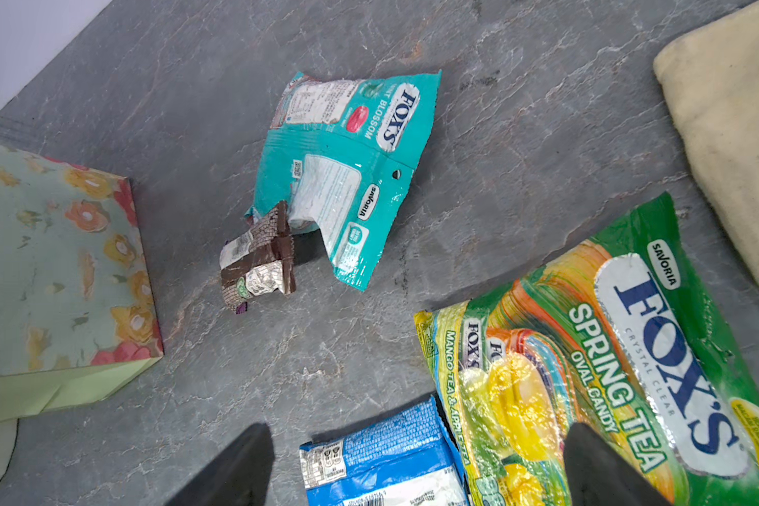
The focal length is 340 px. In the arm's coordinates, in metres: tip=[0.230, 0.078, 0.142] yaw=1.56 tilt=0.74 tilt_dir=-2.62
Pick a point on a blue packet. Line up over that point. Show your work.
Blue packet: at (386, 473)
Going straight down, the gripper lands at: (490, 375)
Offset right in the picture ≈ -0.071 m
Offset up in the picture ≈ -0.063 m
Picture right, in the arm's axes = (cos(yaw), sin(yaw)) = (cos(1.56), sin(1.56)) = (0.011, 1.000)
Picture up, in the arm's axes = (-sin(yaw), cos(yaw)) = (-1.000, 0.011)
Move = offset right × picture right + offset up × picture up = -0.071 × (0.011, 1.000) + (-0.063) × (-1.000, 0.011) = (0.062, -0.072) m
New position = tip + move = (0.230, 0.078) + (0.062, -0.072) = (0.292, 0.006) m
Length of the move = √(0.062² + (-0.072)²) = 0.095 m
Lined up before moving (within 0.02 m)? 0.095 ≥ 0.02, so no
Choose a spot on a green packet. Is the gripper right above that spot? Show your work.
Green packet: at (601, 343)
Going straight down, the gripper lands at: (490, 375)
Offset right in the picture ≈ 0.053 m
Offset up in the picture ≈ 0.018 m
Picture right, in the arm's axes = (cos(yaw), sin(yaw)) = (cos(1.56), sin(1.56)) = (0.011, 1.000)
Picture up, in the arm's axes = (-sin(yaw), cos(yaw)) = (-1.000, 0.011)
Move = offset right × picture right + offset up × picture up = 0.053 × (0.011, 1.000) + 0.018 × (-1.000, 0.011) = (-0.017, 0.053) m
New position = tip + move = (0.230, 0.078) + (-0.017, 0.053) = (0.213, 0.131) m
Length of the move = √((-0.017)² + 0.053²) = 0.056 m
Lined up (within 0.02 m)? 0.056 ≥ 0.02, so no
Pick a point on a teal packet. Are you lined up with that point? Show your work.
Teal packet: at (348, 131)
Going straight down, the gripper lands at: (490, 375)
Offset right in the picture ≈ -0.077 m
Offset up in the picture ≈ 0.134 m
Picture right, in the arm's axes = (cos(yaw), sin(yaw)) = (cos(1.56), sin(1.56)) = (0.011, 1.000)
Picture up, in the arm's axes = (-sin(yaw), cos(yaw)) = (-1.000, 0.011)
Move = offset right × picture right + offset up × picture up = -0.077 × (0.011, 1.000) + 0.134 × (-1.000, 0.011) = (-0.135, -0.076) m
New position = tip + move = (0.230, 0.078) + (-0.135, -0.076) = (0.095, 0.002) m
Length of the move = √((-0.135)² + (-0.076)²) = 0.155 m
Lined up (within 0.02 m)? 0.155 ≥ 0.02, so no
